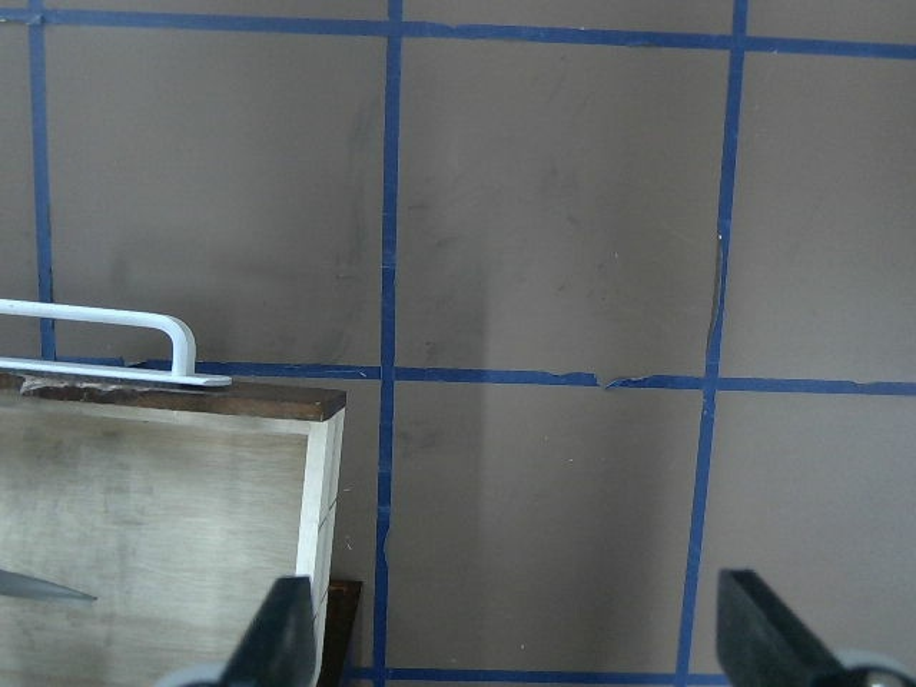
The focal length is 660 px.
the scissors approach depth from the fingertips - 20 cm
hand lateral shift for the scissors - 26 cm left
